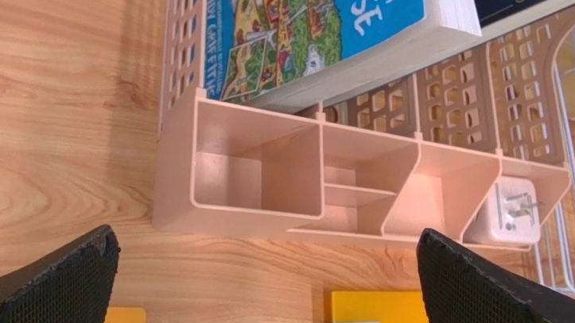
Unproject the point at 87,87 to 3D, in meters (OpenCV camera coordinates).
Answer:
(-0.140, -0.052, 0.356)

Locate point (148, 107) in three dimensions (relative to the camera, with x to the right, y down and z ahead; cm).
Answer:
(-10.2, -3.9, 37.3)

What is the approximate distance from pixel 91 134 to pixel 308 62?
0.529 ft

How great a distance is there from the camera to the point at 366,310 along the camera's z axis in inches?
15.59

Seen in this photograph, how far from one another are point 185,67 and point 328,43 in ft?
0.340

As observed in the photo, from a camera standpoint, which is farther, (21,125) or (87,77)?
(87,77)

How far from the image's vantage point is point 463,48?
287mm

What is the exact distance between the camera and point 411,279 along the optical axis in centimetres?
44.2

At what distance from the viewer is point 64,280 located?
108mm

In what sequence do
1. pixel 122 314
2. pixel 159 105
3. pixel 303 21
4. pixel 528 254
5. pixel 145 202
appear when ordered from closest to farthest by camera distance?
pixel 303 21, pixel 122 314, pixel 145 202, pixel 159 105, pixel 528 254

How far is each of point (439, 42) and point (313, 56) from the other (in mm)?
66

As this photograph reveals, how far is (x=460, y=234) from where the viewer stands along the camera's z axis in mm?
423

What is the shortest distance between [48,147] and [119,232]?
7.3 centimetres

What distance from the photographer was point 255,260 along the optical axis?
38.0 cm

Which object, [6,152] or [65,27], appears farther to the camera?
[65,27]

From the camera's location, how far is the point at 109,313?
32.1cm

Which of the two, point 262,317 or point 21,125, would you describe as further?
point 262,317

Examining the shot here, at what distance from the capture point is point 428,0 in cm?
24.2

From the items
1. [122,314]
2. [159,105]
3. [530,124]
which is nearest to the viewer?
[122,314]

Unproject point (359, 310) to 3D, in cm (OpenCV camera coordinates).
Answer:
(5.5, 11.4, 39.3)

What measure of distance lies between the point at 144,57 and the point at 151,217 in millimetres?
121

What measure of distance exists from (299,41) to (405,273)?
0.236 metres

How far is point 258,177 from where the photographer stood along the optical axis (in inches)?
15.64
